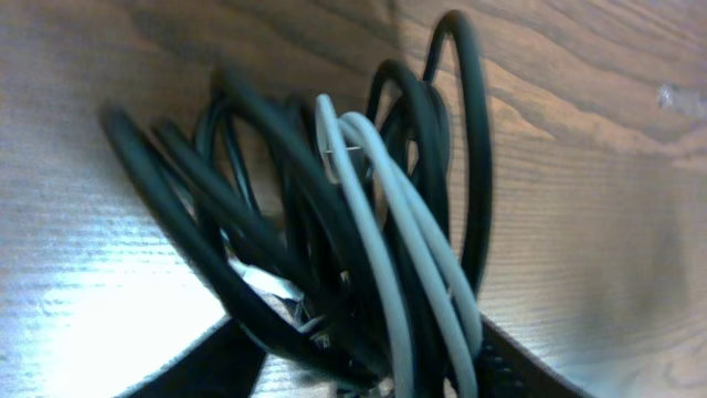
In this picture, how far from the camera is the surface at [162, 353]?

13.9 centimetres.

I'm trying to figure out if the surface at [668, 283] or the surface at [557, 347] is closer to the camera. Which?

The surface at [557, 347].

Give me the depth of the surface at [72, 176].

11.5 centimetres.

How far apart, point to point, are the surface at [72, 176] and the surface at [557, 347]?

30.0 centimetres.

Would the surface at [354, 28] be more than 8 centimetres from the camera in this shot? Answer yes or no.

Yes.

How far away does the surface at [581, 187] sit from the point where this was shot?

23.0 centimetres.

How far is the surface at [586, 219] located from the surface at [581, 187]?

2.5 centimetres.

